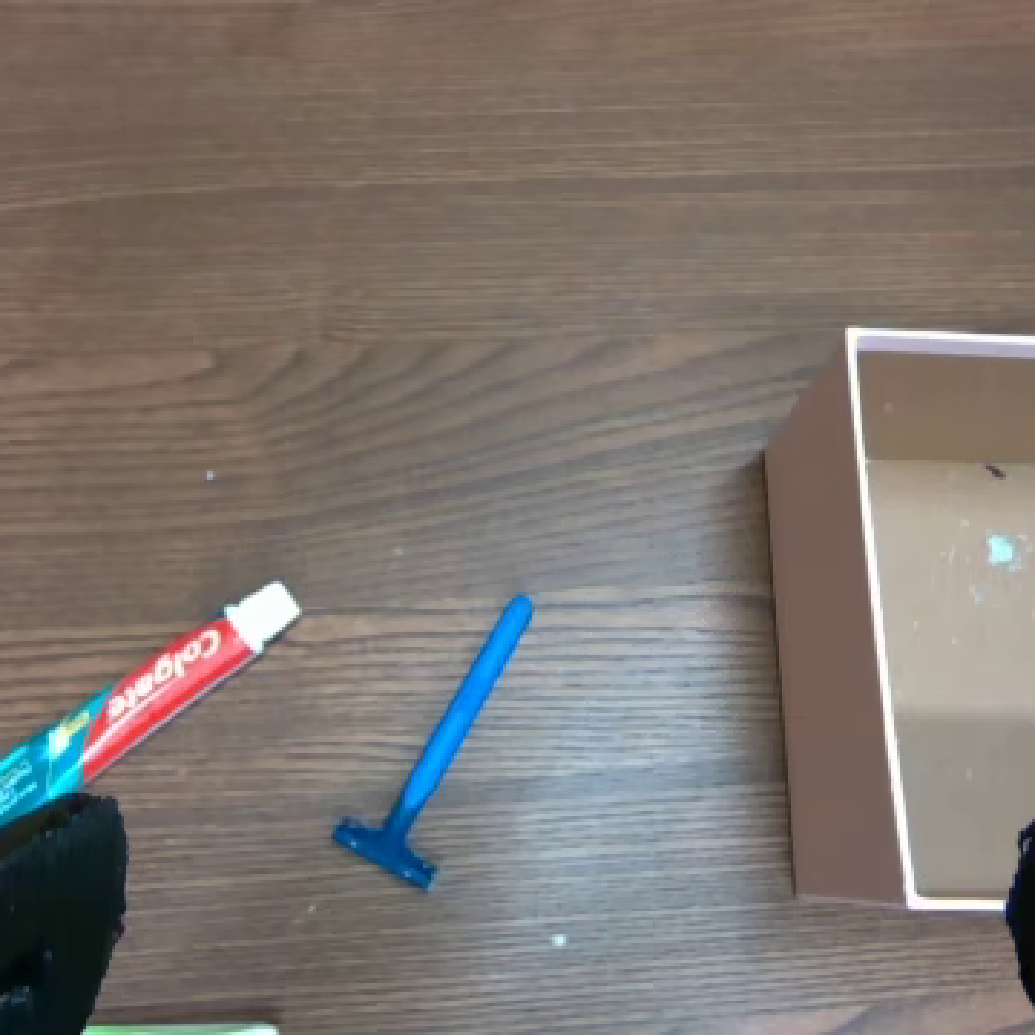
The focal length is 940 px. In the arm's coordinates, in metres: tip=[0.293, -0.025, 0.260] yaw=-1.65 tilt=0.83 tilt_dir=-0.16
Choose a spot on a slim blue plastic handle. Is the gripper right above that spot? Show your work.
Slim blue plastic handle: at (475, 691)
Where the gripper would land: (495, 874)
Gap right in the picture ≈ -0.010 m
Gap up in the picture ≈ 0.065 m
Picture right, in the arm's axes = (cos(yaw), sin(yaw)) = (cos(-1.65), sin(-1.65)) = (-0.079, -0.997)
Picture up, in the arm's axes = (-sin(yaw), cos(yaw)) = (0.997, -0.079)
Move = gap right · picture right + gap up · picture up = -0.010 · (-0.079, -0.997) + 0.065 · (0.997, -0.079) = (0.066, 0.005) m
Goal = tip + move = (0.293, -0.025) + (0.066, 0.005) = (0.359, -0.020) m
Distance to move = √(0.066² + 0.005²) = 0.066 m
Lined up (within 0.02 m)? 0.066 ≥ 0.02, so no
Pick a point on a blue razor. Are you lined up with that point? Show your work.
Blue razor: at (372, 843)
Where the gripper would land: (495, 874)
Gap right in the picture ≈ -0.046 m
Gap up in the picture ≈ 0.009 m
Picture right, in the arm's axes = (cos(yaw), sin(yaw)) = (cos(-1.65), sin(-1.65)) = (-0.079, -0.997)
Picture up, in the arm's axes = (-sin(yaw), cos(yaw)) = (0.997, -0.079)
Move = gap right · picture right + gap up · picture up = -0.046 · (-0.079, -0.997) + 0.009 · (0.997, -0.079) = (0.013, 0.045) m
Goal = tip + move = (0.293, -0.025) + (0.013, 0.045) = (0.306, 0.020) m
Distance to move = √(0.013² + 0.045²) = 0.047 m
Lined up (within 0.02 m)? 0.047 ≥ 0.02, so no
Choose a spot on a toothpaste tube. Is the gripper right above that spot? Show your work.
Toothpaste tube: at (64, 757)
Where the gripper would land: (495, 874)
Gap right in the picture ≈ -0.158 m
Gap up in the picture ≈ 0.038 m
Picture right, in the arm's axes = (cos(yaw), sin(yaw)) = (cos(-1.65), sin(-1.65)) = (-0.079, -0.997)
Picture up, in the arm's axes = (-sin(yaw), cos(yaw)) = (0.997, -0.079)
Move = gap right · picture right + gap up · picture up = -0.158 · (-0.079, -0.997) + 0.038 · (0.997, -0.079) = (0.050, 0.155) m
Goal = tip + move = (0.293, -0.025) + (0.050, 0.155) = (0.343, 0.130) m
Distance to move = √(0.050² + 0.155²) = 0.163 m
Lined up (within 0.02 m)? 0.163 ≥ 0.02, so no
